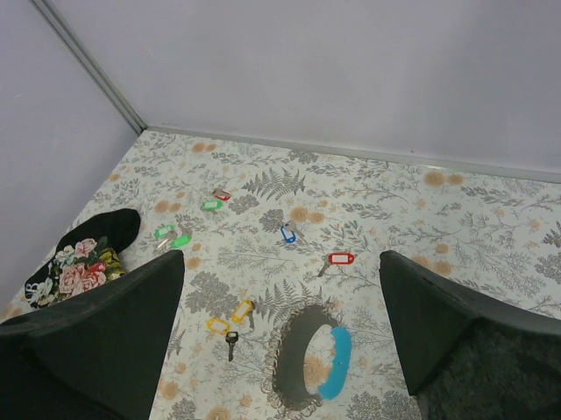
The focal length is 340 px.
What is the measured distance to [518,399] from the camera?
0.064 metres

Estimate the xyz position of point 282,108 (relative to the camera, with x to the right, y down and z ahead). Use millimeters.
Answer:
(-2, -244, 795)

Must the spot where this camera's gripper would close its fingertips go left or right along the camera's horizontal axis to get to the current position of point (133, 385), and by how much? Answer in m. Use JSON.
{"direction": "left", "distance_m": 0.043}

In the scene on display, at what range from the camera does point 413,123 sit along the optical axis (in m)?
0.690

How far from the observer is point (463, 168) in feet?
2.324

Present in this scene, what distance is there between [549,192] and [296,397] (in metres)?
0.589

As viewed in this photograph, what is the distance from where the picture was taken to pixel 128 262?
2.590 ft

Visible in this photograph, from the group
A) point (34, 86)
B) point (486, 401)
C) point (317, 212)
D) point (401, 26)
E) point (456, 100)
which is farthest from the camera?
point (34, 86)

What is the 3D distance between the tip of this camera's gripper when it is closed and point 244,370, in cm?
51.5

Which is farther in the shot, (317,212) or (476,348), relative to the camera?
(317,212)

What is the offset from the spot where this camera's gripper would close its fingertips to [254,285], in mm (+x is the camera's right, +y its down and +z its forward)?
(-56, 123, 528)

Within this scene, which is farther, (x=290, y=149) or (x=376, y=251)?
(x=290, y=149)

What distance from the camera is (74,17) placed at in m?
0.802

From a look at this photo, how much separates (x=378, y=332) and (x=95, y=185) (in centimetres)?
88.5

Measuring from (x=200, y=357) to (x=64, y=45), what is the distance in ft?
2.723

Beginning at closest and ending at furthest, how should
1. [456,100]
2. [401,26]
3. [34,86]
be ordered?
[401,26]
[456,100]
[34,86]

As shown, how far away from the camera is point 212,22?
26.29 inches

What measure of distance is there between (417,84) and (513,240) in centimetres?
32.6

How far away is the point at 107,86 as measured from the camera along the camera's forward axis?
0.961 meters

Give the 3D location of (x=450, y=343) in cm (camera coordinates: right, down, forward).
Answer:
(4.2, 3.3, 8.6)

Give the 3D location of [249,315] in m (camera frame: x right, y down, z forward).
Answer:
(-0.064, 0.191, 0.646)

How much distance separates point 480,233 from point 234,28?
23.87 inches

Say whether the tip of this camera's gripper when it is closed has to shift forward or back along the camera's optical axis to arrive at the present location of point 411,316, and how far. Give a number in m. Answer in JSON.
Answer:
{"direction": "back", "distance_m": 0.037}

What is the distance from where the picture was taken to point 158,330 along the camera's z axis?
0.386 feet

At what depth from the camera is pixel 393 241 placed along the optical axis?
0.657 meters

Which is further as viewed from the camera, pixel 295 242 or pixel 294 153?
pixel 294 153

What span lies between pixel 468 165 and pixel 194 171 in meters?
0.650
